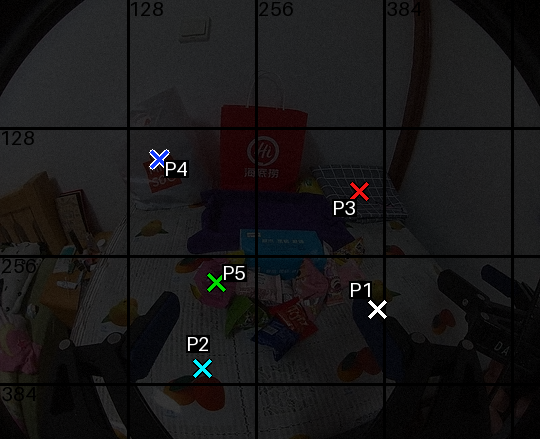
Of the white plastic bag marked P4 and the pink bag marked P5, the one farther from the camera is the white plastic bag.
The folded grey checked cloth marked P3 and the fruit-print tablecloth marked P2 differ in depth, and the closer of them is the fruit-print tablecloth.
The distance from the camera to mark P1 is 8.5 cm.
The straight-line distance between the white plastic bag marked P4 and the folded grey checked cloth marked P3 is 62.4 cm.
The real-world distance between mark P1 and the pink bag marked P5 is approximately 25.8 cm.
